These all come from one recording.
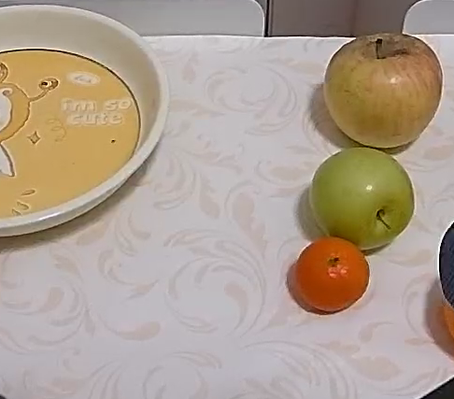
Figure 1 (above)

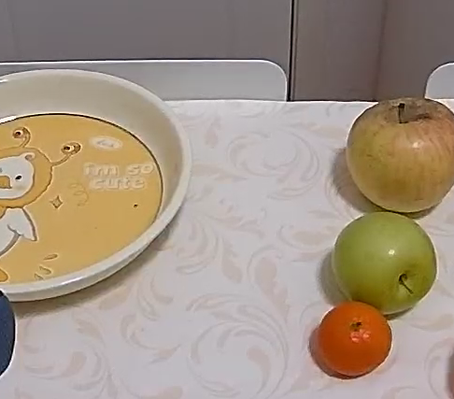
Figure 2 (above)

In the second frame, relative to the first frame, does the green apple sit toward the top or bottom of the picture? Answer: Bottom
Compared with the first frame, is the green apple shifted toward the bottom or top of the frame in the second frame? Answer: Bottom
